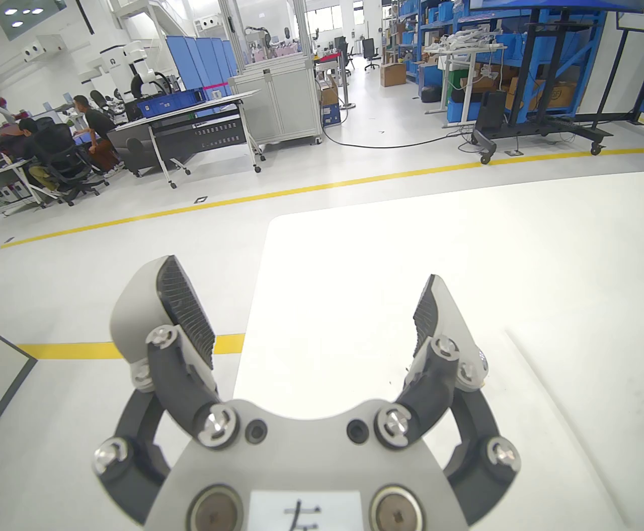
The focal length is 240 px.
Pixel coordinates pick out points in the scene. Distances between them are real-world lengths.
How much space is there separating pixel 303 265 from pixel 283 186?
2031mm

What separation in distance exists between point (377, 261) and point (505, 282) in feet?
0.588

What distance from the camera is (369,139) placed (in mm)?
2883

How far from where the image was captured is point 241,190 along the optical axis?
93.91 inches

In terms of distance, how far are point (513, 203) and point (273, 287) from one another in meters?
0.471

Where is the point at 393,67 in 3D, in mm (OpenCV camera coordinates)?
(1701, -4195, 4888)

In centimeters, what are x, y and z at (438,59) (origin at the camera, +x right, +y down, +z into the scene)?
(178.9, -293.0, 322.9)

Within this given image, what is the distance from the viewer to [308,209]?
192.0 centimetres

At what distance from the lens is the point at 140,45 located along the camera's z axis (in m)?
2.645

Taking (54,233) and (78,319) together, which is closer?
(78,319)

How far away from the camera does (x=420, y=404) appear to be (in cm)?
6.7

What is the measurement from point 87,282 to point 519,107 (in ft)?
12.763

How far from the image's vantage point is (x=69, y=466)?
0.827 metres

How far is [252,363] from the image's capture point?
0.308 m

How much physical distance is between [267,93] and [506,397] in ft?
10.912

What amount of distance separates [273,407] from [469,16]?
15.830ft

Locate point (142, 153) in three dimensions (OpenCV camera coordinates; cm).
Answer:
(-227.0, -149.5, 309.1)

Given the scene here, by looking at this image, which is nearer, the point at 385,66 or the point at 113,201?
the point at 113,201

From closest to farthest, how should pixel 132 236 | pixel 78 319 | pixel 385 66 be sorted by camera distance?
pixel 78 319
pixel 132 236
pixel 385 66

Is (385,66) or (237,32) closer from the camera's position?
(237,32)

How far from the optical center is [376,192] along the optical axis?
195.0 cm

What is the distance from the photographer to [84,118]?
10.584 ft

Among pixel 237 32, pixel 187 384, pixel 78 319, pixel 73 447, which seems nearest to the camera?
pixel 187 384
